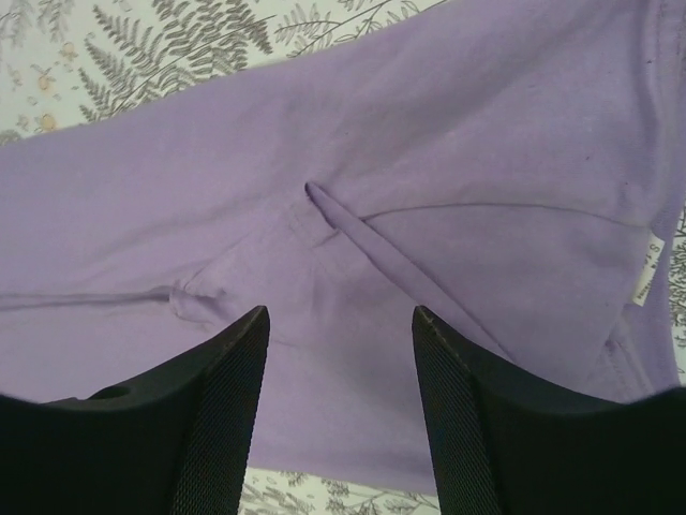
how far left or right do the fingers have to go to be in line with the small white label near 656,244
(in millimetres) Something like 121 mm right.
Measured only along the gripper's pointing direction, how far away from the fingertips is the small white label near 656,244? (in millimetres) Approx. 27 mm.
